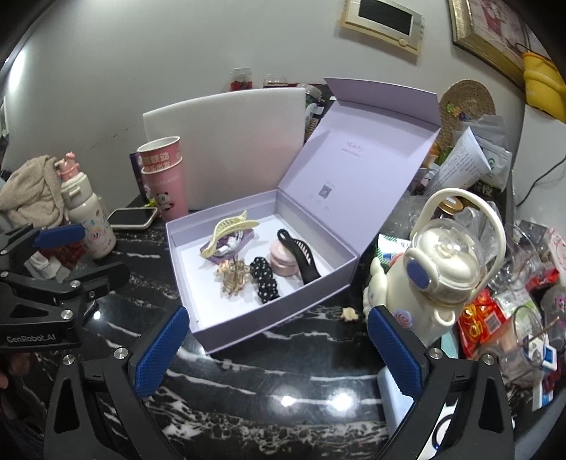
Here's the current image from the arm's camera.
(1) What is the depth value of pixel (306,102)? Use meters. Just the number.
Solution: 0.396
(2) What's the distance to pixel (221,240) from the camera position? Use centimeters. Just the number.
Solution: 34.7
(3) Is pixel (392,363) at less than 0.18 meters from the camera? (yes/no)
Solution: yes
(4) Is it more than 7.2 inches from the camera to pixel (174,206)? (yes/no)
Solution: yes
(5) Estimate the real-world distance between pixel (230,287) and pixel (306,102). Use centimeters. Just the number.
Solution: 39.7
